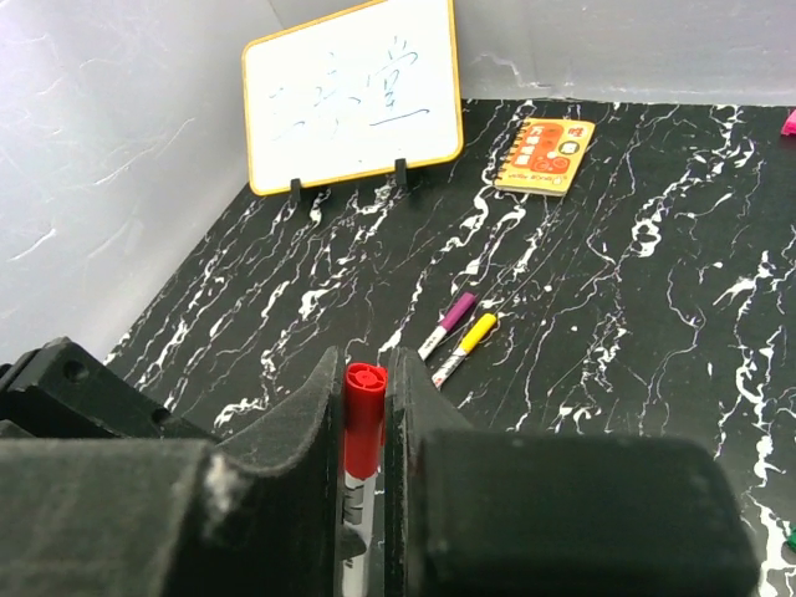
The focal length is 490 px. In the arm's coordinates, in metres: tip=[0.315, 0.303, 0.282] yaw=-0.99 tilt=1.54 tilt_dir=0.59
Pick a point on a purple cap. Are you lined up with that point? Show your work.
Purple cap: at (468, 299)
Going straight down, the gripper lands at: (530, 536)
Error right in the picture ≈ -0.020 m
Error up in the picture ≈ 0.205 m
Picture right, in the arm's axes = (cos(yaw), sin(yaw)) = (cos(-0.99), sin(-0.99)) = (0.549, -0.836)
Picture up, in the arm's axes = (-sin(yaw), cos(yaw)) = (0.836, 0.549)
Move = error right × picture right + error up × picture up = -0.020 × (0.549, -0.836) + 0.205 × (0.836, 0.549) = (0.160, 0.129) m
New position = tip + move = (0.315, 0.303) + (0.160, 0.129) = (0.475, 0.432) m
Length of the move = √(0.160² + 0.129²) = 0.206 m
Lined up (within 0.02 m)? 0.206 ≥ 0.02, so no
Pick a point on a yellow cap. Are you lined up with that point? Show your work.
Yellow cap: at (488, 320)
Going straight down, the gripper lands at: (530, 536)
Error right in the picture ≈ -0.004 m
Error up in the picture ≈ 0.177 m
Picture right, in the arm's axes = (cos(yaw), sin(yaw)) = (cos(-0.99), sin(-0.99)) = (0.549, -0.836)
Picture up, in the arm's axes = (-sin(yaw), cos(yaw)) = (0.836, 0.549)
Move = error right × picture right + error up × picture up = -0.004 × (0.549, -0.836) + 0.177 × (0.836, 0.549) = (0.146, 0.101) m
New position = tip + move = (0.315, 0.303) + (0.146, 0.101) = (0.461, 0.404) m
Length of the move = √(0.146² + 0.101²) = 0.178 m
Lined up (within 0.02 m)? 0.178 ≥ 0.02, so no
